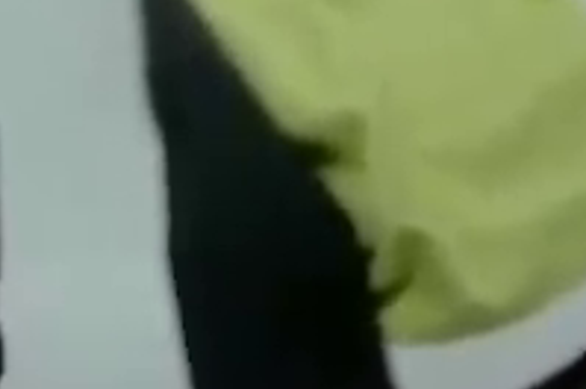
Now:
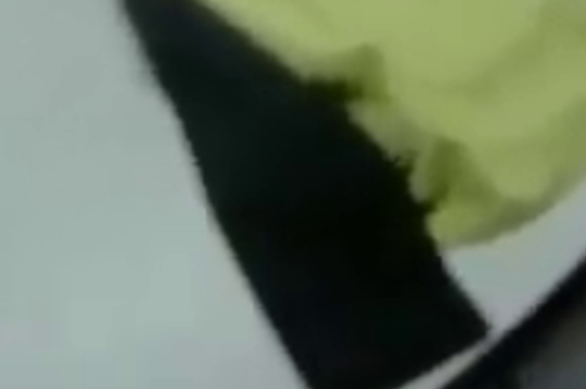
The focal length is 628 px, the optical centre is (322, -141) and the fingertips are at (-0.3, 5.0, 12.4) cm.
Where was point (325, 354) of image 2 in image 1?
out of view
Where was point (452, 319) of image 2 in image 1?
out of view
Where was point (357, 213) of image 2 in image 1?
[310, 290]
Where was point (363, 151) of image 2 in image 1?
[331, 224]
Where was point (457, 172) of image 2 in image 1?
[423, 263]
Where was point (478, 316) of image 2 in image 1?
out of view
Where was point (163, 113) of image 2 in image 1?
[150, 147]
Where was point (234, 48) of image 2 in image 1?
[222, 90]
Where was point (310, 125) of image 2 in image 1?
[276, 190]
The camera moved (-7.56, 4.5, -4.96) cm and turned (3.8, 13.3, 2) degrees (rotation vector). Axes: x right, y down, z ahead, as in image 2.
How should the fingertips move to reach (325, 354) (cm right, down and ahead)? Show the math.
Match in image 1: out of view, so can't triangulate
Estimated depth ≈ 20.9 cm
Right of the camera ≈ 0.1 cm
Down from the camera ≈ 21.4 cm
Offset = (right, down, depth) - fingertips = (0.1, 21.4, 20.9) - (-0.3, 5.0, 12.4) = (0.4, 16.4, 8.5) cm
Would closing now pinch that exact spot? no
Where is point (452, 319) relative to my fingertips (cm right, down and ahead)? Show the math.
Match in image 1: out of view, so can't triangulate
Estimated depth ≈ 22.6 cm
Right of the camera ≈ 5.9 cm
Down from the camera ≈ 21.1 cm
Offset = (right, down, depth) - fingertips = (5.9, 21.1, 22.6) - (-0.3, 5.0, 12.4) = (6.2, 16.1, 10.2) cm
Would closing now pinch that exact spot? no
